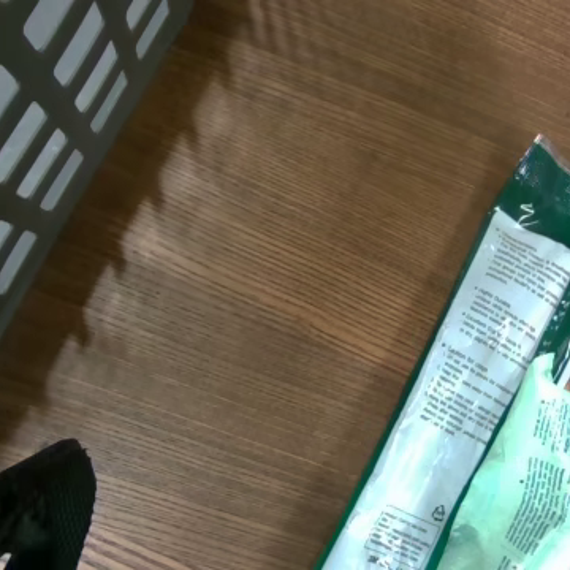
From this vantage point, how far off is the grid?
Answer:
0.135 metres
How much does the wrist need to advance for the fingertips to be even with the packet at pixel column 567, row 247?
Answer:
0.183 metres
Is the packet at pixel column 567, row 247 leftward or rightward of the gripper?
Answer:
right
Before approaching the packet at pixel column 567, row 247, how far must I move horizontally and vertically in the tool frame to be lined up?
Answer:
right 0.109 metres; down 0.029 metres
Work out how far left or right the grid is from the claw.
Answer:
left 0.096 metres
